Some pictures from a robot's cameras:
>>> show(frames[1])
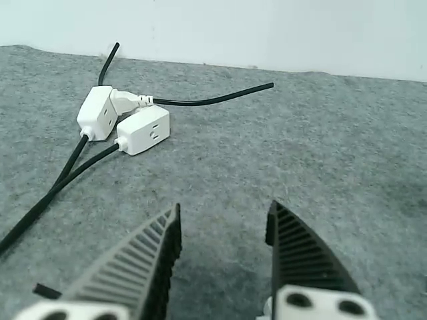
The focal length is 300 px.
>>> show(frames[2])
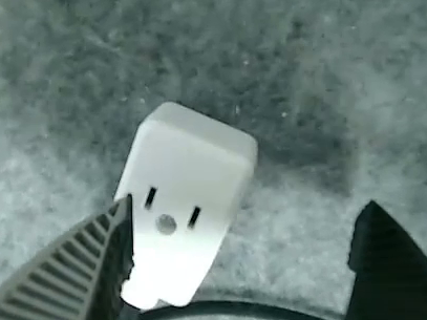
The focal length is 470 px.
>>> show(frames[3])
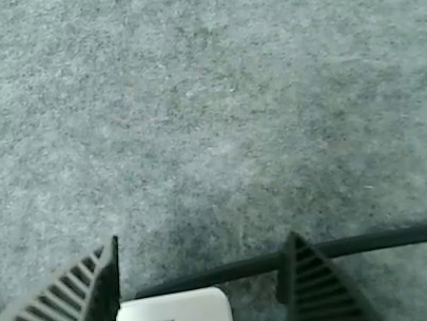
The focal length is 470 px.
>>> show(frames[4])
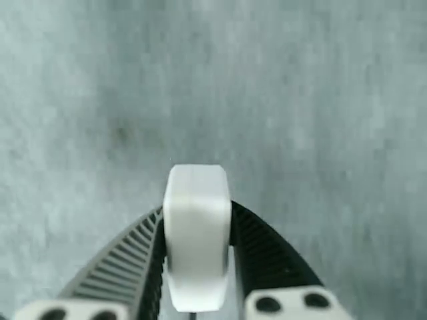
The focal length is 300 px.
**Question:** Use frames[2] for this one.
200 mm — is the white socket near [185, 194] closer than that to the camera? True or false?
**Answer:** True

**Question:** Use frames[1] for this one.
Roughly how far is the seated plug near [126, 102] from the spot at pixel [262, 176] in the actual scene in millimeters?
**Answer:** The Euclidean distance from the seated plug near [126, 102] to the spot at pixel [262, 176] measures 148 mm.

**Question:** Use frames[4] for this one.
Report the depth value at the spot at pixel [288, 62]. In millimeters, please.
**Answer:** The distance from the camera to the spot at pixel [288, 62] is 143 mm.

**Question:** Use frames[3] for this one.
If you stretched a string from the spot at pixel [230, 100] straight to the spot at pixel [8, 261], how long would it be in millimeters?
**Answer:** The vector from the spot at pixel [230, 100] to the spot at pixel [8, 261] has a length of 112 mm.

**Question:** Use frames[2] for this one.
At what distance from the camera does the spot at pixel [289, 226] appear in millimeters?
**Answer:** The photo places the spot at pixel [289, 226] at a depth of 144 mm.

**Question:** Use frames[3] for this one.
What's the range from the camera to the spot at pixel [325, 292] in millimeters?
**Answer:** The distance between the lens and the spot at pixel [325, 292] is 103 mm.

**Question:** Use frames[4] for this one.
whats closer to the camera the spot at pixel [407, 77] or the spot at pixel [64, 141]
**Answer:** Out of the spot at pixel [407, 77] and the spot at pixel [64, 141], closest to the camera is the spot at pixel [407, 77].

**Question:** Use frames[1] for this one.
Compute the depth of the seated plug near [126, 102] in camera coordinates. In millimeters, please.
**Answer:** The seated plug near [126, 102] lies at roughly 289 mm from the camera.

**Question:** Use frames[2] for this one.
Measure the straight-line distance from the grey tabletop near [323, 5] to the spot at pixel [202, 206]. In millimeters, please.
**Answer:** In the real scene, the grey tabletop near [323, 5] and the spot at pixel [202, 206] are separated by 59 mm, point to point.

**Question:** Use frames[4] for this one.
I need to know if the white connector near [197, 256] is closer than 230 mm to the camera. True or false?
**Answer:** True

